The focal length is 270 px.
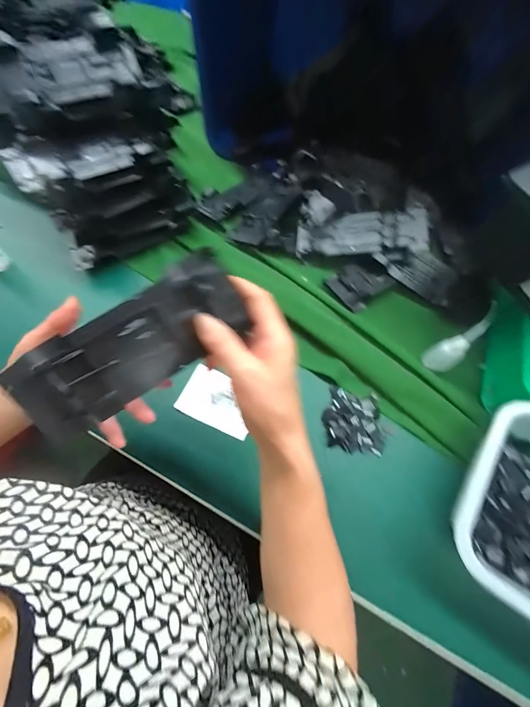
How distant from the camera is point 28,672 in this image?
0.437 feet

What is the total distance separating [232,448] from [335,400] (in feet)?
0.488

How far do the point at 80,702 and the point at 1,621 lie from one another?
0.200 feet

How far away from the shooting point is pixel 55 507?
232 mm

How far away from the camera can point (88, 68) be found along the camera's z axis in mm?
384

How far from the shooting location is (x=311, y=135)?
1.685ft

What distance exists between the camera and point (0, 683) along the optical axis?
12.7cm

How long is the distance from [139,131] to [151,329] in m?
0.426

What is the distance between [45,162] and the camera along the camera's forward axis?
0.387 metres

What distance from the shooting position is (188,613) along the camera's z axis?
196 mm

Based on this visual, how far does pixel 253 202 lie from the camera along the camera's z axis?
1.720ft

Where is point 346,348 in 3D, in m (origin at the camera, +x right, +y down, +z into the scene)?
(0.114, -0.006, 0.381)

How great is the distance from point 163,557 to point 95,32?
25.28 inches

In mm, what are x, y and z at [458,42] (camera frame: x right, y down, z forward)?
(284, -457, 400)

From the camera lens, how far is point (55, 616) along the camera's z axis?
0.534 ft

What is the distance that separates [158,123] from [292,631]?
2.251 feet

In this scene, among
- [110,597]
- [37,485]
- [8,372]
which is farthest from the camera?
[37,485]

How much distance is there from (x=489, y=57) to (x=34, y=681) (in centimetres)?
81.8

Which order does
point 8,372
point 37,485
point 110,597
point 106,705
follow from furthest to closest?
1. point 37,485
2. point 8,372
3. point 110,597
4. point 106,705

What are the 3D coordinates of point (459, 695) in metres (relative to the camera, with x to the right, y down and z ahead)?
(0.573, 1.009, 0.806)

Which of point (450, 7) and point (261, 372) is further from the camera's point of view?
point (450, 7)

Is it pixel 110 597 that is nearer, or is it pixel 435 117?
pixel 110 597

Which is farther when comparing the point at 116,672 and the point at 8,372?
the point at 8,372
